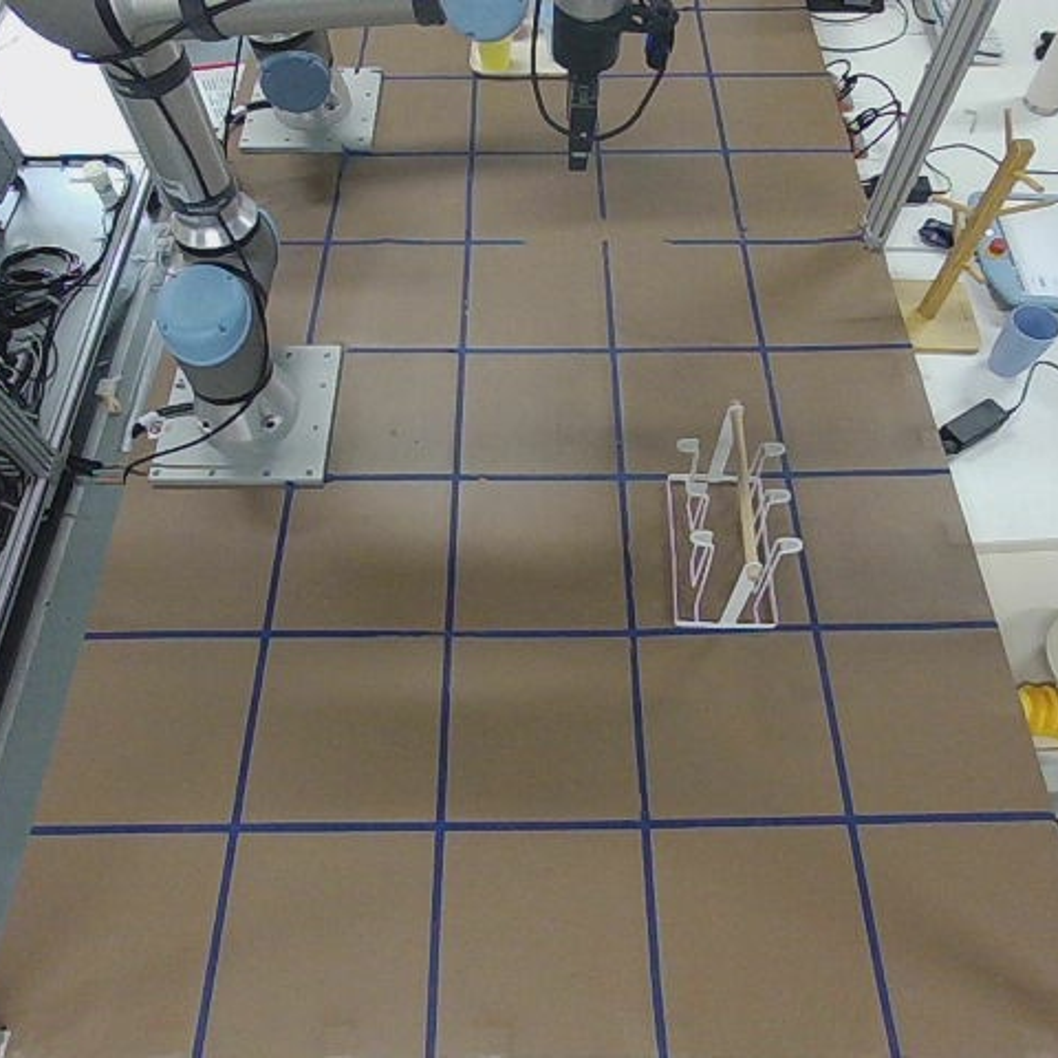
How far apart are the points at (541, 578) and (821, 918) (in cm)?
51.5
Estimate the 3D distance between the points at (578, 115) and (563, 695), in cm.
67.9
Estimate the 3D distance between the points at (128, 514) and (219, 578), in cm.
18.1
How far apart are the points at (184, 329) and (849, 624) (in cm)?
93.5
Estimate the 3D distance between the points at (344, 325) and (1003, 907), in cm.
119.2
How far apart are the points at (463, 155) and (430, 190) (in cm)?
11.5
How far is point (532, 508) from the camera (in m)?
1.155
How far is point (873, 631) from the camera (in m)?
1.056
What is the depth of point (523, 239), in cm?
142.0
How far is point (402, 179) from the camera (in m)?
1.505
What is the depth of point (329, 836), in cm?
94.0
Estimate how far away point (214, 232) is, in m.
1.062
